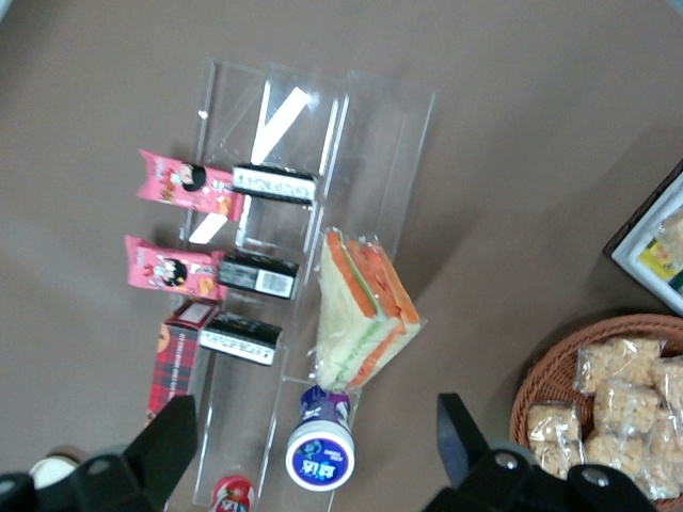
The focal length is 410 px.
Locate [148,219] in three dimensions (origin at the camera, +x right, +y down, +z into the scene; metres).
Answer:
(-0.250, -0.048, 0.519)

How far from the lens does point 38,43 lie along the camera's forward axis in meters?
0.477

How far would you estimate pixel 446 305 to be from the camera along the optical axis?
541 millimetres

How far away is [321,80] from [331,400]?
35.6 centimetres

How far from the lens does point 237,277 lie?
1.263 feet

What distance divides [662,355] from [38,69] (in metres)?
0.835

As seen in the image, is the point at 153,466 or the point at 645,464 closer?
the point at 153,466

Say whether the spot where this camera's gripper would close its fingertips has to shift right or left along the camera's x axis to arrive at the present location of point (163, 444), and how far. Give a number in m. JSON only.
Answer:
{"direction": "left", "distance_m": 0.042}

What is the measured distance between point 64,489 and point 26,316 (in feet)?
1.932

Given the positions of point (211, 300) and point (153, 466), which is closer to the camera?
point (153, 466)

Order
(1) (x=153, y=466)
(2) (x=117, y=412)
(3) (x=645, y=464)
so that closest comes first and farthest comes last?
(1) (x=153, y=466)
(3) (x=645, y=464)
(2) (x=117, y=412)

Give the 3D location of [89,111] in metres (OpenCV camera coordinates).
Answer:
(-0.311, -0.176, 0.492)

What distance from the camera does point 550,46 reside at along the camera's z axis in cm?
47.1

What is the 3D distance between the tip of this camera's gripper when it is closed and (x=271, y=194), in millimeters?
247

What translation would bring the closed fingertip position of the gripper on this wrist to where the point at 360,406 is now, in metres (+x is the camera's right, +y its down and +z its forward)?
(0.029, 0.156, 0.417)

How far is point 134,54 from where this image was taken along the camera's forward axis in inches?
18.82

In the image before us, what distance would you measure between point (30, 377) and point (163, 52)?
0.475 metres

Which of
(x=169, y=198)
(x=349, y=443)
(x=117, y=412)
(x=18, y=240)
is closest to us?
(x=349, y=443)

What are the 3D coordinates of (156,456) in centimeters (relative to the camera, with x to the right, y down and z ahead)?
(-5.2, 5.4, 11.1)

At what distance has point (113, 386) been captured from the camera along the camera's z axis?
57.1cm

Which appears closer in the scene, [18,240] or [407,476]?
[18,240]

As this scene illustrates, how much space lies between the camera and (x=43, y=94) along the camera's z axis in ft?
1.603

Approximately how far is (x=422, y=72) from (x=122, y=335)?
514 millimetres

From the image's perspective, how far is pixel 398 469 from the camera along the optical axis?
0.593 m

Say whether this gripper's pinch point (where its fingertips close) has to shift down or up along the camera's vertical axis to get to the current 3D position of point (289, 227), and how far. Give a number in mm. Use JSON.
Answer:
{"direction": "up", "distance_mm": 90}

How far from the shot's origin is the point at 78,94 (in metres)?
0.488

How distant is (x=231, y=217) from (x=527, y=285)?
0.381m
